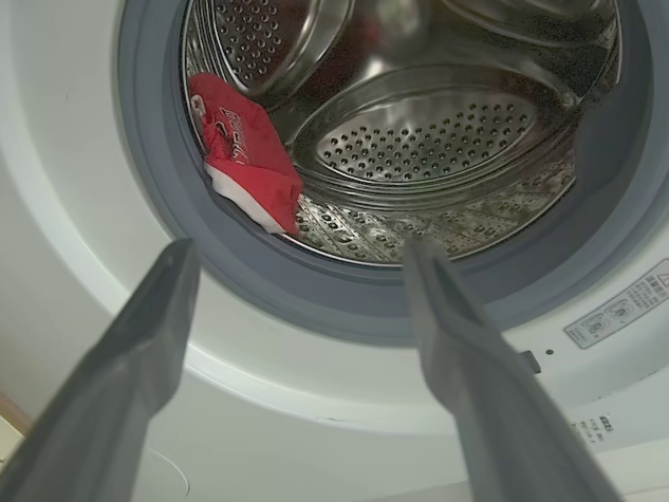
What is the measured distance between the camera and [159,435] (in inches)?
19.47

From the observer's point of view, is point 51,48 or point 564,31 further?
point 564,31

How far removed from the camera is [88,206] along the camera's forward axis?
0.38 metres

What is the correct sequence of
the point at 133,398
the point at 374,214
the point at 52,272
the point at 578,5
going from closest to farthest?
the point at 133,398 < the point at 52,272 < the point at 578,5 < the point at 374,214

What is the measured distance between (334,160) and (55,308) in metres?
0.45

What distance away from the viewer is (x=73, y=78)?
0.32m

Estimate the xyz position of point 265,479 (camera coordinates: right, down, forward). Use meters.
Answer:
(-0.067, 0.219, 0.510)

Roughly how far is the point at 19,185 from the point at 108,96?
0.09 m

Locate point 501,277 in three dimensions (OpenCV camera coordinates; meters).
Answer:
(0.121, 0.020, 0.392)

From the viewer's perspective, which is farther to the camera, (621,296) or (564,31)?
(564,31)

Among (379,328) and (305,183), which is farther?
(305,183)

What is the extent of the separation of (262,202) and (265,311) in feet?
0.29

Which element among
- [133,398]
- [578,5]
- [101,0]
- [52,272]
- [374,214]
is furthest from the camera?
[374,214]

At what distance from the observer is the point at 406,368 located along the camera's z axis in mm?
426

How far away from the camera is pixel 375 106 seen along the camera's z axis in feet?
2.31

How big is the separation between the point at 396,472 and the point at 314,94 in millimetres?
476

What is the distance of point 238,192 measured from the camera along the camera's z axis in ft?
1.37

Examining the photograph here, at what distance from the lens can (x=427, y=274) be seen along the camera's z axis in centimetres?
9.8

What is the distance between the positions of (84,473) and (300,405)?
1.298 feet

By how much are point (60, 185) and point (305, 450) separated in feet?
0.99

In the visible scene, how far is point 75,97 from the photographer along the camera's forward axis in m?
0.33

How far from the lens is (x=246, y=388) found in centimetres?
44.5

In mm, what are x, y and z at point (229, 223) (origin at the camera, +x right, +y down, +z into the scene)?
(-84, -21, 411)
